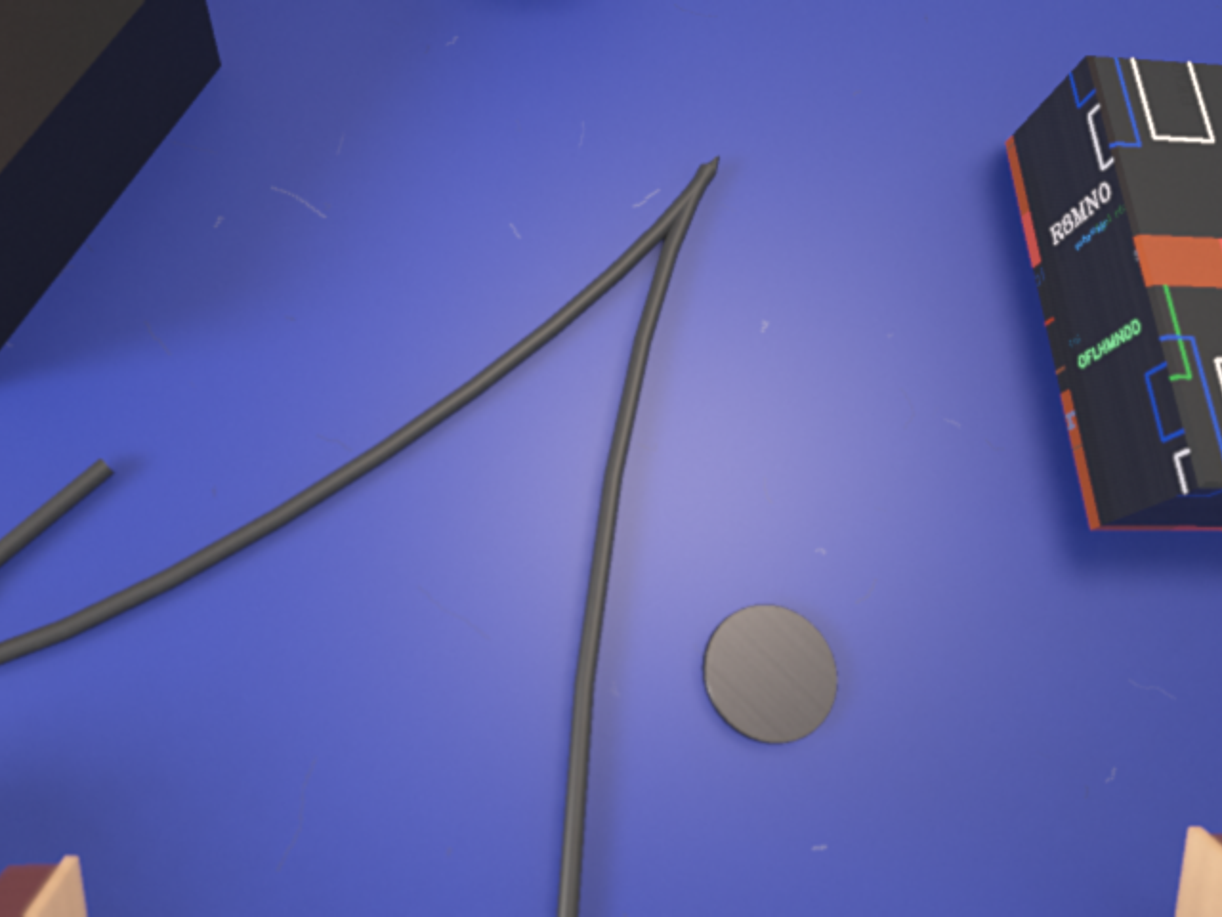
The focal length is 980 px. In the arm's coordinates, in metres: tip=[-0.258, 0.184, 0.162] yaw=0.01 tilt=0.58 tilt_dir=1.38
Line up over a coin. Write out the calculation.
Coin: pixel (770, 673)
Going straight down, the gripper lands at: (540, 854)
Gap right in the picture ≈ 0.041 m
Gap up in the picture ≈ 0.029 m
Picture right, in the arm's axes = (cos(yaw), sin(yaw)) = (cos(0.01), sin(0.01)) = (1.000, 0.010)
Picture up, in the arm's axes = (-sin(yaw), cos(yaw)) = (-0.010, 1.000)
Move = gap right · picture right + gap up · picture up = 0.041 · (1.000, 0.010) + 0.029 · (-0.010, 1.000) = (0.041, 0.029) m
New position = tip + move = (-0.258, 0.184) + (0.041, 0.029) = (-0.217, 0.213) m
Length of the move = √(0.041² + 0.029²) = 0.050 m
Lined up before moving (within 0.02 m)? 0.050 ≥ 0.02, so no
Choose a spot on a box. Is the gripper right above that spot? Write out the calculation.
Box: pixel (1184, 287)
Going straight down, the gripper lands at: (540, 854)
Gap right in the picture ≈ 0.114 m
Gap up in the picture ≈ 0.091 m
Picture right, in the arm's axes = (cos(yaw), sin(yaw)) = (cos(0.01), sin(0.01)) = (1.000, 0.010)
Picture up, in the arm's axes = (-sin(yaw), cos(yaw)) = (-0.010, 1.000)
Move = gap right · picture right + gap up · picture up = 0.114 · (1.000, 0.010) + 0.091 · (-0.010, 1.000) = (0.113, 0.092) m
New position = tip + move = (-0.258, 0.184) + (0.113, 0.092) = (-0.145, 0.276) m
Length of the move = √(0.113² + 0.092²) = 0.146 m
Lined up (within 0.02 m)? 0.146 ≥ 0.02, so no
